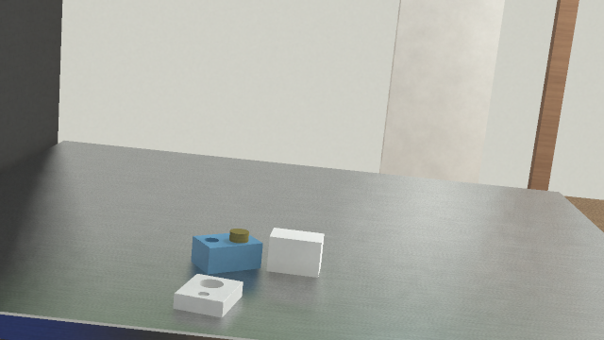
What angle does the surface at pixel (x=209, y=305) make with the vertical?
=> 1 degree.
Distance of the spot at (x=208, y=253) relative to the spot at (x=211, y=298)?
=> 12 cm.
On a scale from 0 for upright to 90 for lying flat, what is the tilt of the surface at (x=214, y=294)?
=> 90 degrees.
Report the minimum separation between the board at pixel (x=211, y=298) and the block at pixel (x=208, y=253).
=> 5 cm.
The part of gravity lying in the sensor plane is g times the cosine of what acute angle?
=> 12 degrees.
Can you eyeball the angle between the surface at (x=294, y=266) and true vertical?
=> 0 degrees.
